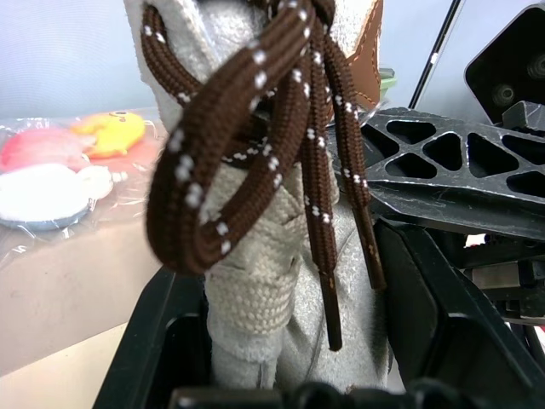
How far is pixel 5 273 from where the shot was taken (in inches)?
11.90

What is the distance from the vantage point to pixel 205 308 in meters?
0.06

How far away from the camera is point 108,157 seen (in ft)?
1.46

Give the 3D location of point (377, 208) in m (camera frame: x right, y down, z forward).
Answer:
(0.025, 0.001, 0.080)

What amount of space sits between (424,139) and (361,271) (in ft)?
0.13

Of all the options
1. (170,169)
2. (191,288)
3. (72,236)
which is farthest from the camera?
(72,236)

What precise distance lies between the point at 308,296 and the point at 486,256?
0.06 metres

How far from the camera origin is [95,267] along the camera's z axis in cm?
32.7

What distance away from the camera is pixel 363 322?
0.08 meters

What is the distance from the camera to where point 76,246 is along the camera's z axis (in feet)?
1.13

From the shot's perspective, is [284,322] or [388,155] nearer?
[284,322]

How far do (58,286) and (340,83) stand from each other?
1.083 feet

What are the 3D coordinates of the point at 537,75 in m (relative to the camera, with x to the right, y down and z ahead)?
(0.096, -0.047, 0.120)

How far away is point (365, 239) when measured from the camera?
0.07 metres

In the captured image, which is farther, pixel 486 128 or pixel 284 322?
pixel 486 128

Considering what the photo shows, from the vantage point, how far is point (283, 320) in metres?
0.06

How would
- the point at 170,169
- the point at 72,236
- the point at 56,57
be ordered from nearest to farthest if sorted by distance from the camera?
the point at 170,169 → the point at 72,236 → the point at 56,57

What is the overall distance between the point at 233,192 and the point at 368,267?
0.04m

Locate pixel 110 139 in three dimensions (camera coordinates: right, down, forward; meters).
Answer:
(-0.219, -0.089, 0.453)

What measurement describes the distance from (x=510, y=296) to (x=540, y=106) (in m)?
0.06

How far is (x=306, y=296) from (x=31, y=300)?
0.31 m

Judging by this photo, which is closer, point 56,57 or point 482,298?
point 482,298

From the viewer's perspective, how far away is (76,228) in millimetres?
348
